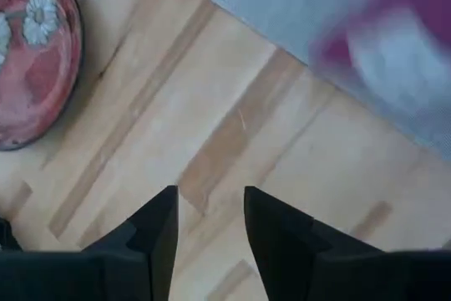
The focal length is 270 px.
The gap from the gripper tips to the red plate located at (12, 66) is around 13.4 inches.
